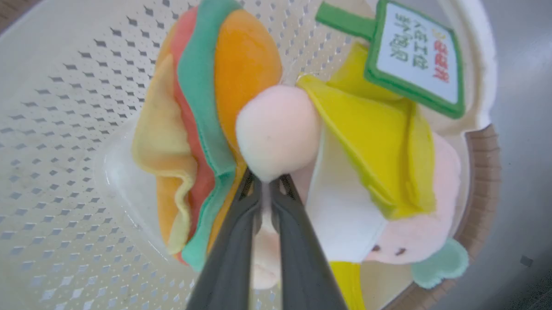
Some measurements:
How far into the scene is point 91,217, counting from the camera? About 206 mm
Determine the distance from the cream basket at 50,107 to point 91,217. About 106 mm
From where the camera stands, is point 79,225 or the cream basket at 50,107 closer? The cream basket at 50,107
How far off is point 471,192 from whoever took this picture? About 117 mm
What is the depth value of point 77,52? About 141 mm
